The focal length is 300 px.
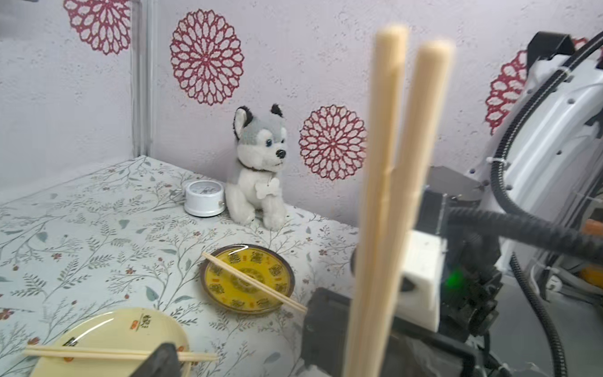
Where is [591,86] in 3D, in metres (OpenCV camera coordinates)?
(0.272, -0.090, 0.286)

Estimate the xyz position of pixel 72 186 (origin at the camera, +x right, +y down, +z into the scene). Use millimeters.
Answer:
(-485, -5, 635)

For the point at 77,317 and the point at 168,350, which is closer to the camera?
the point at 168,350

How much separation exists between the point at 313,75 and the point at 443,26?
27.9 cm

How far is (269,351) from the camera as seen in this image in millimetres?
394

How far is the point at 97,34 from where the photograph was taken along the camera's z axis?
0.68m

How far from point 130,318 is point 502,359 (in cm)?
53.5

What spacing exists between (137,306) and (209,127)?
1.707 feet

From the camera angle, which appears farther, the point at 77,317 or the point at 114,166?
the point at 114,166

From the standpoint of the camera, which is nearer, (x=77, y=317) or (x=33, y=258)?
(x=77, y=317)

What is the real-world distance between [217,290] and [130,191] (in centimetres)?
34.8

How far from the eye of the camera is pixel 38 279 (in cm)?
41.9

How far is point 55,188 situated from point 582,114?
0.84m

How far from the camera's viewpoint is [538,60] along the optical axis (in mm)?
329

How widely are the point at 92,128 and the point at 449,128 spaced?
824mm

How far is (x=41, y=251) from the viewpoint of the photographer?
462 mm

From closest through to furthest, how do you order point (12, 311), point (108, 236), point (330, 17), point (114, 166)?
point (12, 311) → point (108, 236) → point (330, 17) → point (114, 166)

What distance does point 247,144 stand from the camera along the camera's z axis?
604mm

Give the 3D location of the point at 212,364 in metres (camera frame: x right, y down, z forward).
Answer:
(-0.108, 0.197, 0.364)

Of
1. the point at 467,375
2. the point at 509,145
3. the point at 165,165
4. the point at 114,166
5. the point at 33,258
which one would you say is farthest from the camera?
the point at 165,165

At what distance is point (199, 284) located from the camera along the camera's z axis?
47.4cm

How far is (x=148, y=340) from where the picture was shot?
36.1 cm

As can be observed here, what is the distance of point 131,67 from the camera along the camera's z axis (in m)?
0.80
